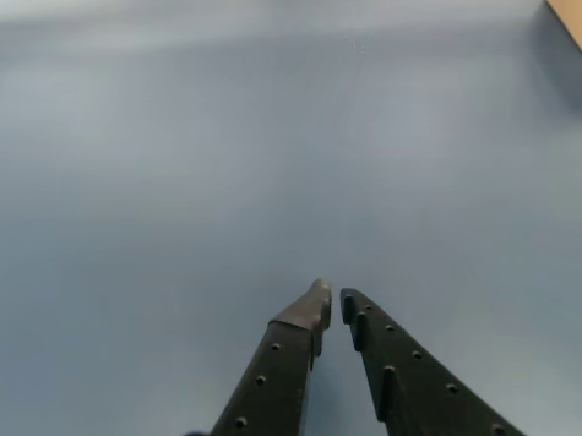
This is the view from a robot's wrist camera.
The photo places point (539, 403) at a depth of 144 millimetres.
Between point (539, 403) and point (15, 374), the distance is 262 millimetres.
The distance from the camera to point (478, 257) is 166 millimetres.
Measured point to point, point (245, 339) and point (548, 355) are 148 millimetres apart.
